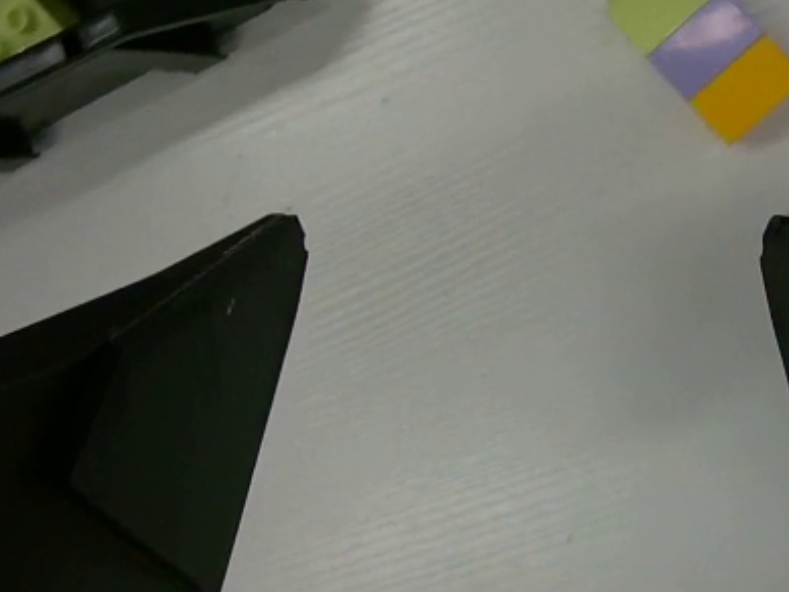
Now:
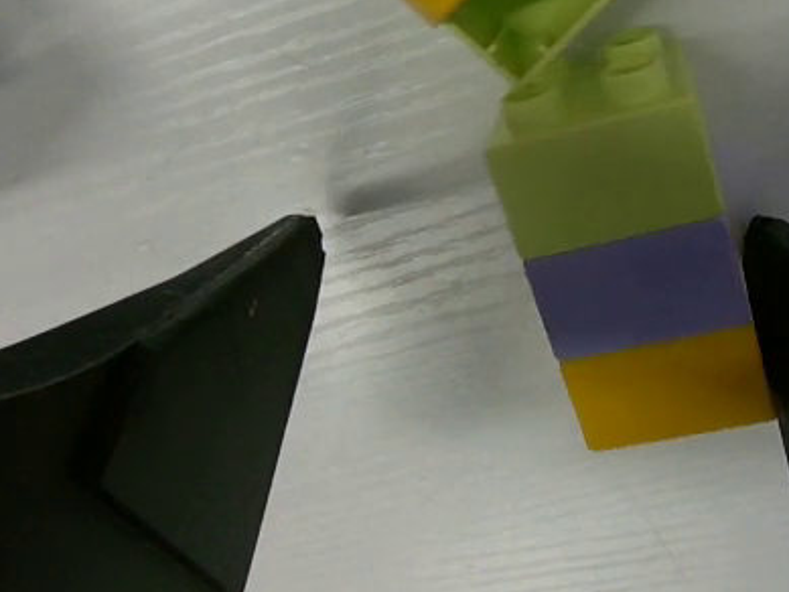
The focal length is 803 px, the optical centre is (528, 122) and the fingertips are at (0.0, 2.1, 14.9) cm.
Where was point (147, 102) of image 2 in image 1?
[397, 18]
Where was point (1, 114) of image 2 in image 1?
[316, 30]
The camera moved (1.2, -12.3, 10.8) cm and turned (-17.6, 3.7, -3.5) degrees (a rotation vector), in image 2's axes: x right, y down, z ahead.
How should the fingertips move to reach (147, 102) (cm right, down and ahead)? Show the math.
Match in image 1: (397, 18)
Lens distortion: small
Without the rotation = (397, 18) rotated by (17.6, -3.7, 3.5) degrees = (343, -266)
Disparity in y = -266 − 102 = -368 px
Pixels from centre = -266 − 122 = -388 px
Depth = (focal length × move down − pixels from centre × move ahead) / disparity = (803 × (-12.3) − (-388) × 10.8) / (-368) = (-9876.9 − (-4190.4)) / (-368) = -5686.5 / (-368) = 15.5 cm
Right of the camera = (x − centre x) × depth / focal length = (147 − 528) × 15.5 / 803 = -7.4 cm
Down from the camera = (y − centre y) × depth / focal length = (102 − 122) × 15.5 / 803 = -0.4 cm
From the fingertips = (right, down, depth) − fingertips = (-7.4, -0.4, 15.5) − (0.0, 2.1, 14.9) = (-7.4, -2.5, 0.6) cm
Between the fingers? no
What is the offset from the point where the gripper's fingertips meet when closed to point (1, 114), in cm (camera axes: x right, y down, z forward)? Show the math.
Match in image 1: (316, 30)
Lens distortion: small
Without the rotation = (316, 30) rotated by (17.6, -3.7, 3.5) degrees = (251, -259)
Disparity in y = -259 − 114 = -373 px
Pixels from centre = -259 − 122 = -381 px
Depth = (focal length × move down − pixels from centre × move ahead) / disparity = (803 × (-12.3) − (-381) × 10.8) / (-373) = (-9876.9 − (-4114.8)) / (-373) = -5762.1 / (-373) = 15.4 cm
Right of the camera = (x − centre x) × depth / focal length = (1 − 528) × 15.4 / 803 = -10.1 cm
Down from the camera = (y − centre y) × depth / focal length = (114 − 122) × 15.4 / 803 = -0.2 cm
From the fingertips = (right, down, depth) − fingertips = (-10.1, -0.2, 15.4) − (0.0, 2.1, 14.9) = (-10.1, -2.3, 0.5) cm
Between the fingers? no
